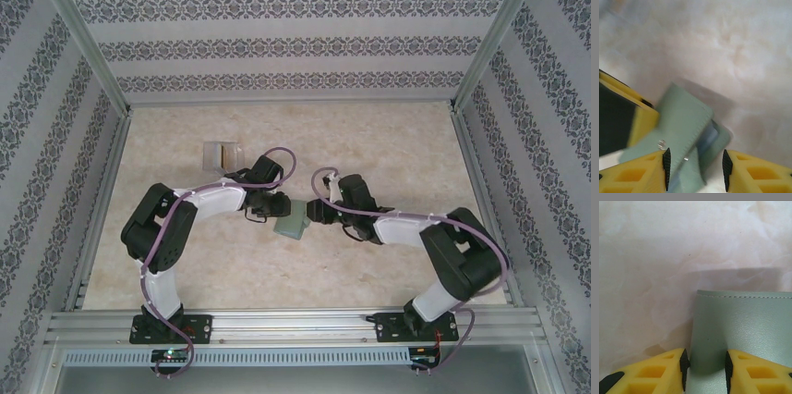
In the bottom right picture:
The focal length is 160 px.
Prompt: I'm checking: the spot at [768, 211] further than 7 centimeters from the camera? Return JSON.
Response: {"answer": true}

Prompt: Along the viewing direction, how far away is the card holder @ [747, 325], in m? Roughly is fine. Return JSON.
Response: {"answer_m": 0.09}

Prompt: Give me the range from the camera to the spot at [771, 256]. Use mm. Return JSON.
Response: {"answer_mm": 112}

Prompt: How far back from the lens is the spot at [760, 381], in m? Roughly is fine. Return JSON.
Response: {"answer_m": 0.06}

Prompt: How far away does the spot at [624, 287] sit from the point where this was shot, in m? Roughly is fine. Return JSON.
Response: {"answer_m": 0.09}

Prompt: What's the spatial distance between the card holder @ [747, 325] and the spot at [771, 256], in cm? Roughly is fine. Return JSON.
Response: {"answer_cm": 6}

